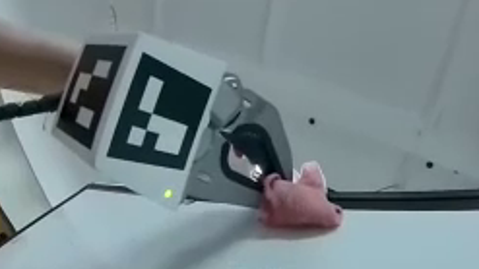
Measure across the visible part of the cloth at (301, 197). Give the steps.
Physical size ≈ 5.8 cm
Edges: (262, 197), (328, 197)
Apparent size = 328 − 262 = 66 px
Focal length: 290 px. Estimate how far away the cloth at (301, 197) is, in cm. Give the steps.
Depth = focal length × physical size / apparent size = 290 × 5.8 / 66 = 25.5 cm
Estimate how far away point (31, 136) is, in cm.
333.0
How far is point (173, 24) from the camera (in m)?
2.959
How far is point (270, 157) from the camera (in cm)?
24.5
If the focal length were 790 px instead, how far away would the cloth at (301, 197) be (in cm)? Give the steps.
Depth = focal length × physical size / apparent size = 790 × 5.8 / 66 = 69.4 cm
